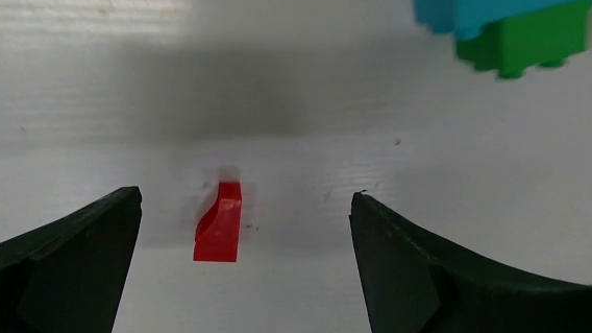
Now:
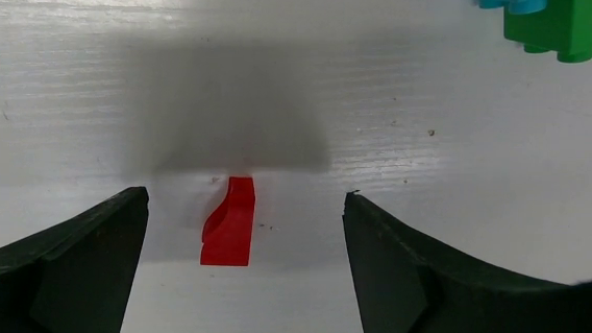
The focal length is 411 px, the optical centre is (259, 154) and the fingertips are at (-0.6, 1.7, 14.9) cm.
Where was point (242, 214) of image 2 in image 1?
[230, 215]
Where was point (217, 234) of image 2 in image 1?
[208, 233]
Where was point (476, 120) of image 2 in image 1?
[436, 126]
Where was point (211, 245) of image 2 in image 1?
[202, 244]
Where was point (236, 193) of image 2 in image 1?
[224, 197]
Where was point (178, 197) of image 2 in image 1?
[175, 201]
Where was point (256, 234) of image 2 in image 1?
[244, 234]
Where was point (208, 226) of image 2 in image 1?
[201, 226]
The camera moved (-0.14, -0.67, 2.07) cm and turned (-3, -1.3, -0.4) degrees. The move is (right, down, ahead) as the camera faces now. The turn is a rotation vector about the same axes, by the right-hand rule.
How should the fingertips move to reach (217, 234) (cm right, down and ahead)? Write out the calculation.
Same point in image 1: (208, 233)
Lens distortion: small
With the camera's turn undone = (208, 233) rotated by (3, 1.3, 0.4) degrees = (217, 210)
Shift in y = 210 - 234 = -24 px
Pixels from centre = 210 - 154 = 56 px
Depth = (focal length * move down - pixels from centre * move ahead) / shift = (411 * (-0.67) - 56 * 2.07) / (-24) = (-275.37 - 115.92) / (-24) = -391.29 / (-24) = 16.3 cm
Right of the camera = (x - centre x) * depth / focal length = (217 - 259) * 16.3 / 411 = -1.7 cm
Down from the camera = (y - centre y) * depth / focal length = (234 - 154) * 16.3 / 411 = 3.2 cm
Offset = (right, down, depth) - fingertips = (-1.7, 3.2, 16.3) - (-0.6, 1.7, 14.9) = (-1.1, 1.5, 1.4) cm
Would the fingertips close on that exact spot? no
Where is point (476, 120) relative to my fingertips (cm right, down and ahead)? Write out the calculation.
Same point in image 1: (436, 126)
Lens distortion: small
With the camera's turn undone = (436, 126) rotated by (3, 1.3, 0.4) degrees = (448, 105)
Shift in x = 448 - 476 = -28 px
Pixels from centre = 448 - 259 = 189 px
Depth = (focal length * move right - pixels from centre * move ahead) / shift = (411 * (-0.14) - 189 * 2.07) / (-28) = (-57.54 - 391.23) / (-28) = -448.77 / (-28) = 16.0 cm
Right of the camera = (x - centre x) * depth / focal length = (476 - 259) * 16.0 / 411 = 8.4 cm
Down from the camera = (y - centre y) * depth / focal length = (120 - 154) * 16.0 / 411 = -1.3 cm
Offset = (right, down, depth) - fingertips = (8.4, -1.3, 16.0) - (-0.6, 1.7, 14.9) = (9.0, -3.0, 1.1) cm
Would the fingertips close on that exact spot? no
